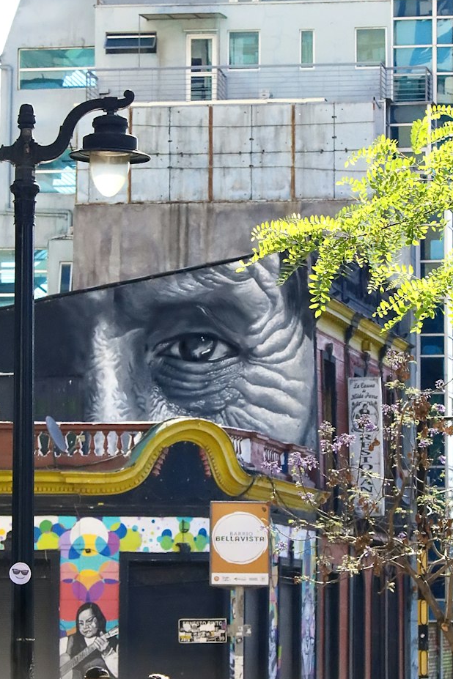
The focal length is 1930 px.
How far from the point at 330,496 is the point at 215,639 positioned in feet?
51.4

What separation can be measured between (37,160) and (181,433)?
18.0 meters

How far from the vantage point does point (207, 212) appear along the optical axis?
48720mm

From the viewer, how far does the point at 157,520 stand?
32.2 meters

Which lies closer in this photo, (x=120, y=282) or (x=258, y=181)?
(x=120, y=282)

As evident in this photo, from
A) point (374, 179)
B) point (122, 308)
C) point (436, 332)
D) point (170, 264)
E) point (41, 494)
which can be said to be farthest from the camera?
point (436, 332)

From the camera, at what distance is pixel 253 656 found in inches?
1311

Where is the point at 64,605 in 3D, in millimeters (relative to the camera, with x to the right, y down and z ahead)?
(-2653, 4367, 31617)

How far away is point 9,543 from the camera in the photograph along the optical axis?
32.1 metres

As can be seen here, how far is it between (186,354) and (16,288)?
78.6 ft

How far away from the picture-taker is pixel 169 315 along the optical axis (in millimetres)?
38786

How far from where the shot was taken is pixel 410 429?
48729mm

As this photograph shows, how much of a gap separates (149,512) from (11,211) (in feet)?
85.4

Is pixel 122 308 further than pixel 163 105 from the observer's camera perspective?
No

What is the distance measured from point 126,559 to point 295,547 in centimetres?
543

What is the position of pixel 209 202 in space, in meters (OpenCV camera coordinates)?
(-0.43, -3.47, 48.98)

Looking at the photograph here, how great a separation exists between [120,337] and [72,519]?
7.17 meters

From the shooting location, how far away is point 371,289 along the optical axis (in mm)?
15022

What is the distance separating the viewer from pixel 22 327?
1453 cm

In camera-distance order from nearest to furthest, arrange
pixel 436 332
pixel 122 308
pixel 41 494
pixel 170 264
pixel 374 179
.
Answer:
pixel 374 179
pixel 41 494
pixel 122 308
pixel 170 264
pixel 436 332

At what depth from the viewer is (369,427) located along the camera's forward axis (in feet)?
135

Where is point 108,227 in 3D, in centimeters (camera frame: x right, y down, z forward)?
(-294, -280, 4840)

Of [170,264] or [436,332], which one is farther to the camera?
[436,332]
